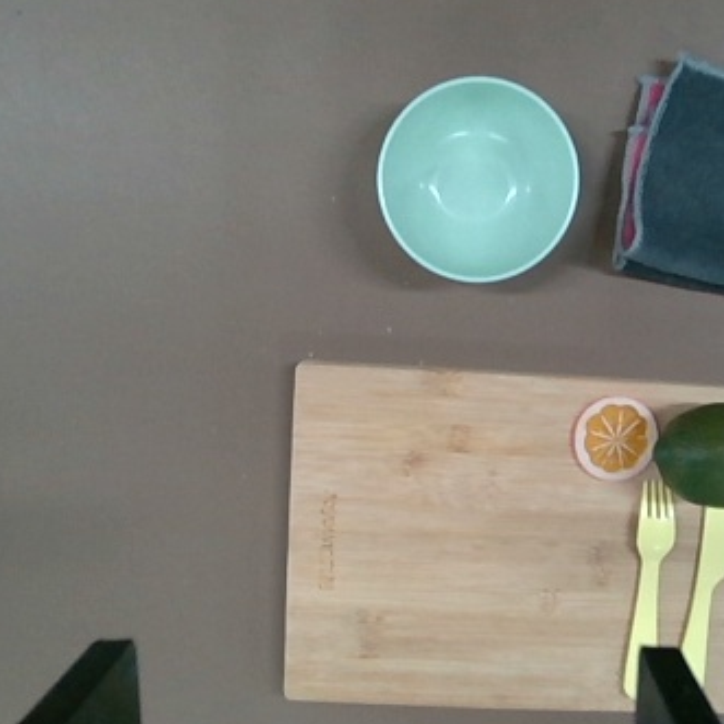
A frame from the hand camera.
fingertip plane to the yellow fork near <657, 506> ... 40.0 centimeters
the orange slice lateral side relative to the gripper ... Right
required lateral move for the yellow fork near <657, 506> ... Right
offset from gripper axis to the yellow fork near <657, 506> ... Right: 15.4 centimeters, down: 8.8 centimeters
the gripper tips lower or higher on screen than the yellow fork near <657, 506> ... Lower
